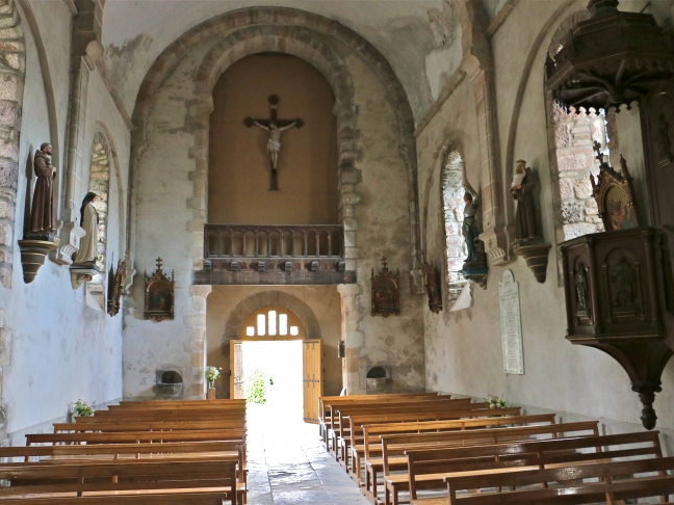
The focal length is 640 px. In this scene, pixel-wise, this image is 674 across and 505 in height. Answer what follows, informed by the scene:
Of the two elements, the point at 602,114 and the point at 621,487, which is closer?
the point at 621,487

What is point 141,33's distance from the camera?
11252mm

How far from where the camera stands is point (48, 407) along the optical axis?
739 cm

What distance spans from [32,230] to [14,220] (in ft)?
0.65

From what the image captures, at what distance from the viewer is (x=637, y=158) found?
18.8ft

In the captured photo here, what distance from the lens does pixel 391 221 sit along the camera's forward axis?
12734 mm

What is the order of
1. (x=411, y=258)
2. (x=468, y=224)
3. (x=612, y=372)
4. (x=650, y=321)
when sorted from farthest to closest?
(x=411, y=258)
(x=468, y=224)
(x=612, y=372)
(x=650, y=321)

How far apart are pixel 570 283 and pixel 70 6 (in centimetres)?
700

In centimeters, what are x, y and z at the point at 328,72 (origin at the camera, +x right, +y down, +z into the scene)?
(-18, -377, 1349)

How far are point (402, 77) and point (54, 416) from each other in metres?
8.79

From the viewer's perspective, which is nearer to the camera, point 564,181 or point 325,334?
point 564,181

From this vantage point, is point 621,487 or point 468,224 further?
point 468,224

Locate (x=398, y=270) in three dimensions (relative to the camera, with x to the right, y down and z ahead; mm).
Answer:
(1209, 355, 12560)

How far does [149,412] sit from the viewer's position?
26.9 feet

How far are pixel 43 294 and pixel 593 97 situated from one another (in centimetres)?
606

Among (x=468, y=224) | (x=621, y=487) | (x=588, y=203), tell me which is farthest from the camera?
(x=468, y=224)

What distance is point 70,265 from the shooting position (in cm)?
827

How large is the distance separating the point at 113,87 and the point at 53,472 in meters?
7.79

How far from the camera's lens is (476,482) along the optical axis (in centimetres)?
359

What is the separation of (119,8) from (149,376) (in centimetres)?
626

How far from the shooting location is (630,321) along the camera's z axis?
4.76 m

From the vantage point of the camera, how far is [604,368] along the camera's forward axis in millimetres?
6119

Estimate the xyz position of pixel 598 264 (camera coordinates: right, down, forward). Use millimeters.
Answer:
(2037, 93, 4987)
